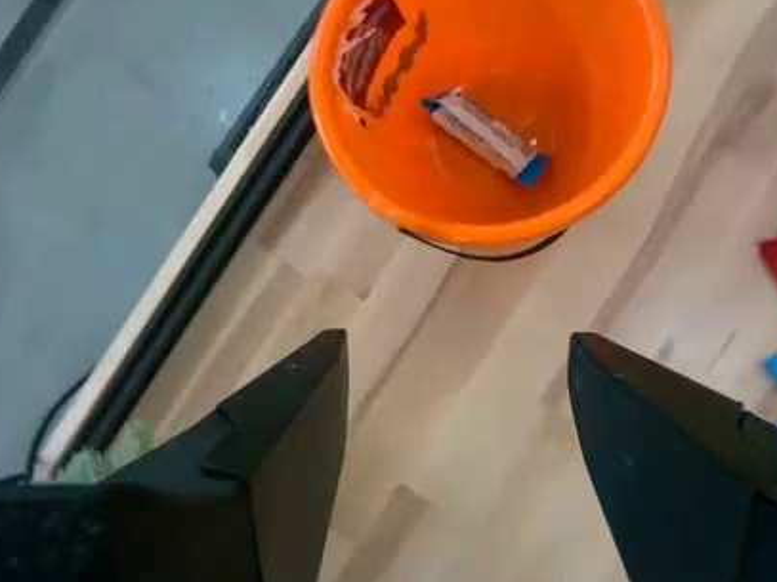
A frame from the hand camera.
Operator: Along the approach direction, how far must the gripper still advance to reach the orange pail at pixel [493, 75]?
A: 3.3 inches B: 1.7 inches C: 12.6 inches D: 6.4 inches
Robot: C: 12.6 inches
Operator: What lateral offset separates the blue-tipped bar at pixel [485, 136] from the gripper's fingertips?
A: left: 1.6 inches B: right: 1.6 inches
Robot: B: right: 1.6 inches
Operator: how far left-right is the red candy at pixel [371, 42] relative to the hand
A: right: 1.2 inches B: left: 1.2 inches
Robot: B: left: 1.2 inches
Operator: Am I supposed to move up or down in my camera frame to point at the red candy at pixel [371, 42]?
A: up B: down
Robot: A: up
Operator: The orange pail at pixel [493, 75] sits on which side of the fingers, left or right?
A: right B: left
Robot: A: right
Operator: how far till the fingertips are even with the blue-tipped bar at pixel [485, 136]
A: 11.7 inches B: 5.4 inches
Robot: A: 11.7 inches
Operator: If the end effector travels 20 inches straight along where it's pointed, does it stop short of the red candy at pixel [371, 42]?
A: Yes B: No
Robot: B: No
